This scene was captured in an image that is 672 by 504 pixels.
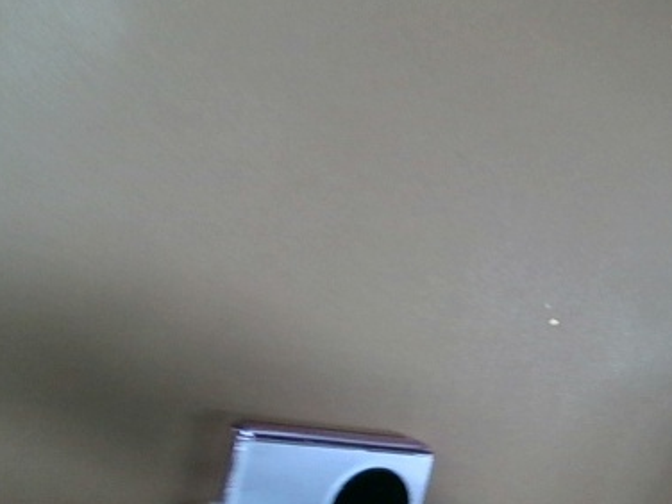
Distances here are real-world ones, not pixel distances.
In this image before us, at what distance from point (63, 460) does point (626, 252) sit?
23.4cm

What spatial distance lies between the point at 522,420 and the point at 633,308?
0.239ft

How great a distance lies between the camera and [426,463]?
0.25 m

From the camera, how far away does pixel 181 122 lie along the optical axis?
219 mm

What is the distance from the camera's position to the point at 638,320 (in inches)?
11.87

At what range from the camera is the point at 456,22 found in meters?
0.25

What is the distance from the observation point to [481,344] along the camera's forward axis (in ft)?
0.89

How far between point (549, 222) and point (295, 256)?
107 mm

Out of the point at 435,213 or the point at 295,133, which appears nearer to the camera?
the point at 295,133

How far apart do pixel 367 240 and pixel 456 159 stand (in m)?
0.05

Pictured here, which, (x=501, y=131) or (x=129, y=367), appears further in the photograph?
(x=501, y=131)

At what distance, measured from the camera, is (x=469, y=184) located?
0.26m

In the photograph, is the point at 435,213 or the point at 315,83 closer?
the point at 315,83

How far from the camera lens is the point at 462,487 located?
27.7 cm

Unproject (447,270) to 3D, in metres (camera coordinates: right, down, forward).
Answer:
(0.042, 0.007, 0.261)

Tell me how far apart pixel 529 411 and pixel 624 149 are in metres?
0.12

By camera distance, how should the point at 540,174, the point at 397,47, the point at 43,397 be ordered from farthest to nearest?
the point at 540,174 → the point at 397,47 → the point at 43,397

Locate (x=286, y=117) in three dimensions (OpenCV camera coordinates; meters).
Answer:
(-0.015, -0.043, 0.231)

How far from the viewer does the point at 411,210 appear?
25.2cm

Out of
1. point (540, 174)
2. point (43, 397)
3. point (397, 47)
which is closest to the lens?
point (43, 397)

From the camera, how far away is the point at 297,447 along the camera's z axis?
0.734 feet

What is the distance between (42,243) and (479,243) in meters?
0.15

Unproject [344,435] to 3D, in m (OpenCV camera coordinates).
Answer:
(0.003, 0.066, 0.245)
